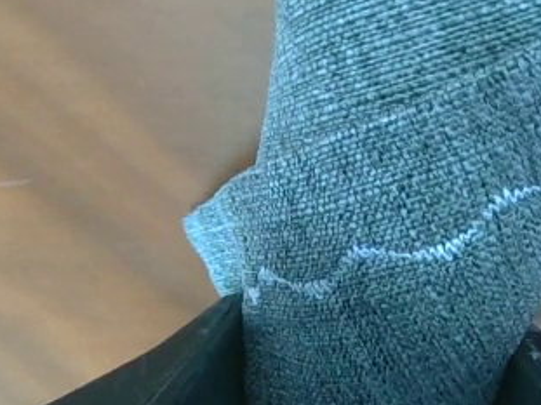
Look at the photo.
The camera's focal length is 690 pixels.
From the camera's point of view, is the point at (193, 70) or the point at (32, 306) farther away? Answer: My answer is the point at (32, 306).
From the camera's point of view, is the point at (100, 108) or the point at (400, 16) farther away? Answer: My answer is the point at (100, 108).
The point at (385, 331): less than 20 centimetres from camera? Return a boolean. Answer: True
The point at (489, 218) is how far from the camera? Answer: Roughly 10.0 centimetres.
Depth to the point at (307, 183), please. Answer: About 11.2 centimetres.
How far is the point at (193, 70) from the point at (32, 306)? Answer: It's about 9.2 centimetres.
